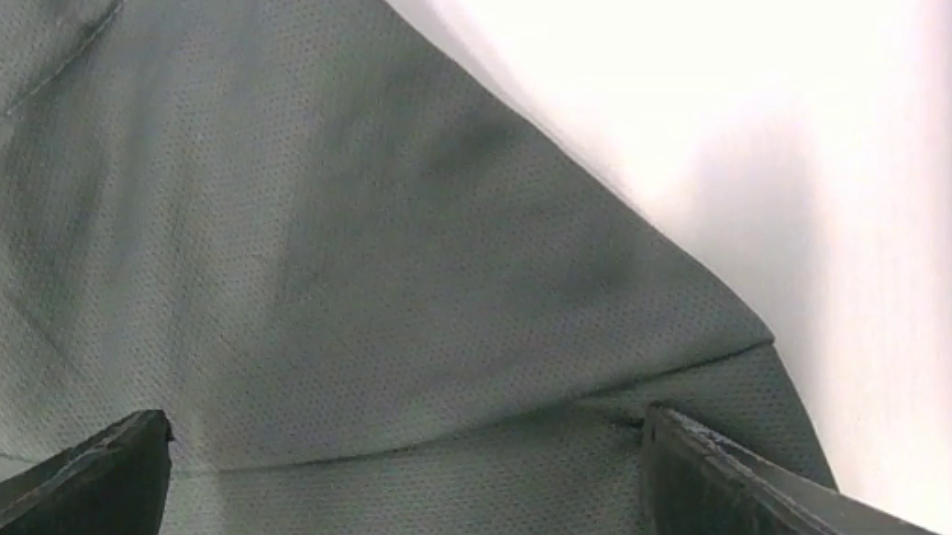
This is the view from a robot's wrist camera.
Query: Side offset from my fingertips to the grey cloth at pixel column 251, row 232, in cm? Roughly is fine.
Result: 3 centimetres left
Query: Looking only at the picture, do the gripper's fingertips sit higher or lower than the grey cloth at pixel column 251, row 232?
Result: lower
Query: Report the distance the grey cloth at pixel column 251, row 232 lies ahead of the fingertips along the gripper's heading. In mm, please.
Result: 33 millimetres
